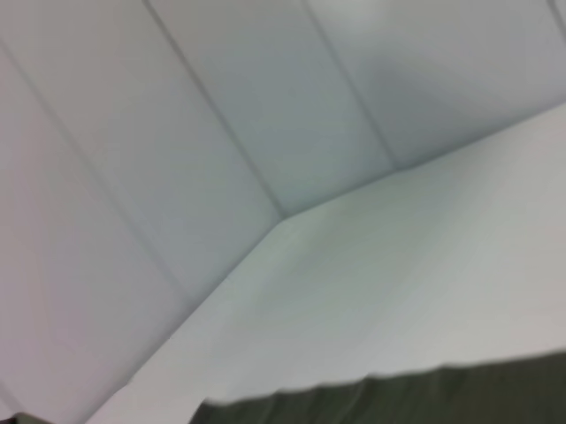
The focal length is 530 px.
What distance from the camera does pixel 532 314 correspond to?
493 millimetres

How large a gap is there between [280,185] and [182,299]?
15.22 inches

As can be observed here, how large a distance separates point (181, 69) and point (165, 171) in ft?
0.88

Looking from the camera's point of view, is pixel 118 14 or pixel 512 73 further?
pixel 118 14

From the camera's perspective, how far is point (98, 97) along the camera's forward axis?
1.14 metres

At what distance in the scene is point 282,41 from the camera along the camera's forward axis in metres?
1.14

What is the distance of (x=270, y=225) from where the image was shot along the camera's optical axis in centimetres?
139.4

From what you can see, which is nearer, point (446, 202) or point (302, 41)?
point (446, 202)

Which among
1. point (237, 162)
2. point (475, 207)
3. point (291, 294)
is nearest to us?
point (475, 207)

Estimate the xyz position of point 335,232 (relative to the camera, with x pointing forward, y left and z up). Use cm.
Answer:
(105.8, -9.4, -3.7)

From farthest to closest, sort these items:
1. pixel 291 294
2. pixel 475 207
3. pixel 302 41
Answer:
pixel 302 41
pixel 291 294
pixel 475 207

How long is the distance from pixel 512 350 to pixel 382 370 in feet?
0.45

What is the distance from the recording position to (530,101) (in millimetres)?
946

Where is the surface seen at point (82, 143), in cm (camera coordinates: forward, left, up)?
(109.8, 41.8, 14.4)

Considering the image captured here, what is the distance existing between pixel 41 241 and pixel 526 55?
0.92m

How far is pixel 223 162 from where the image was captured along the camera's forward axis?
133.1cm

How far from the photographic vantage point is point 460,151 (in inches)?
40.79

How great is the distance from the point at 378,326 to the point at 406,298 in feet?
0.17

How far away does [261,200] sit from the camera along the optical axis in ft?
4.55

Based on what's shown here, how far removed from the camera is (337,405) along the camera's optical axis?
1.781ft

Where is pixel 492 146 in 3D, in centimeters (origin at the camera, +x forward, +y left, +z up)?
(95.2, -36.0, 12.0)

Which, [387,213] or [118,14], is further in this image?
[118,14]

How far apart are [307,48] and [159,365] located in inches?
27.43
